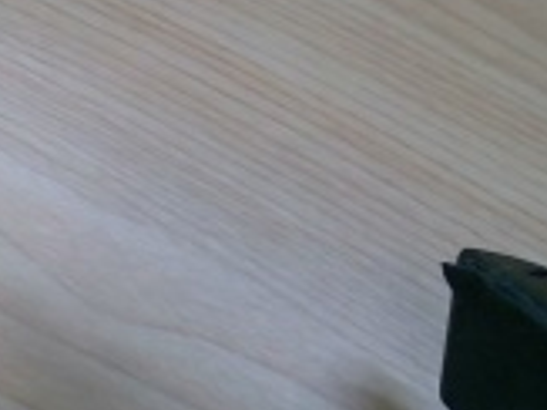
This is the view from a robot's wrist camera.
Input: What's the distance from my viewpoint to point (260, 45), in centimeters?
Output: about 15.1 cm
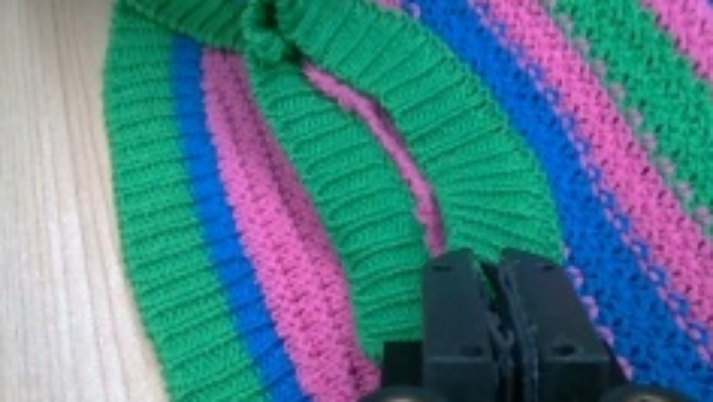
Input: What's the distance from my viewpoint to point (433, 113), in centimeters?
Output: about 13.5 cm
